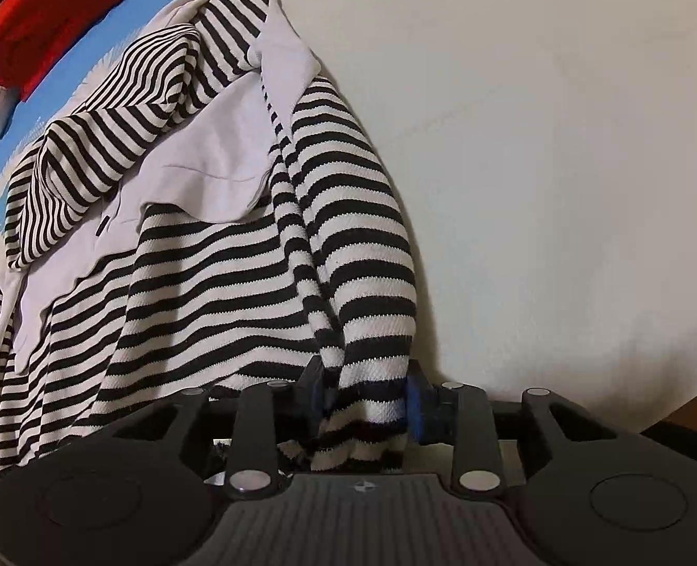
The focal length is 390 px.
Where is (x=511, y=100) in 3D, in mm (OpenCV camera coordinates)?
(93, -106, 194)

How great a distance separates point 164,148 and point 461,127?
0.228 meters

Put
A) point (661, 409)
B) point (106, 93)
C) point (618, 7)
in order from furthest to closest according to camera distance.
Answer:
1. point (106, 93)
2. point (618, 7)
3. point (661, 409)

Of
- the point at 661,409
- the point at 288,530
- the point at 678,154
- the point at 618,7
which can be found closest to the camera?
the point at 288,530

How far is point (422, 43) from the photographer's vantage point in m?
0.231

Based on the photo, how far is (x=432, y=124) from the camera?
0.207 meters

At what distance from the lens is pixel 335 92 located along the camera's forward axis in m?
0.221

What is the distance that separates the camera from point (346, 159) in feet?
0.564

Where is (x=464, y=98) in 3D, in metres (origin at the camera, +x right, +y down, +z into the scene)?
(0.068, -0.110, 0.206)

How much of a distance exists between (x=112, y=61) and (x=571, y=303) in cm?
65.1

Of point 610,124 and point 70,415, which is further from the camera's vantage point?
point 70,415

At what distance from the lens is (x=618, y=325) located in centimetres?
14.3

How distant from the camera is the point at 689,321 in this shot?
0.422ft

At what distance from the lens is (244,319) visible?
17.7 cm

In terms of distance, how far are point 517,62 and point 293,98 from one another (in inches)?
5.64

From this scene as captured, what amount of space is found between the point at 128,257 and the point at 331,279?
18.8 centimetres

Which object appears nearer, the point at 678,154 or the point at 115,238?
the point at 678,154

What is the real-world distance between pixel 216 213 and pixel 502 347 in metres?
0.178

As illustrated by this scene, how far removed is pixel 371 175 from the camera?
17.1cm

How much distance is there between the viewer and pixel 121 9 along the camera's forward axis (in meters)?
0.559

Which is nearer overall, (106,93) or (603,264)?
(603,264)

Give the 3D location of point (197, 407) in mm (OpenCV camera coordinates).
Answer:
(-35, 29, 83)

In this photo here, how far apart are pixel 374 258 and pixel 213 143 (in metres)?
0.170
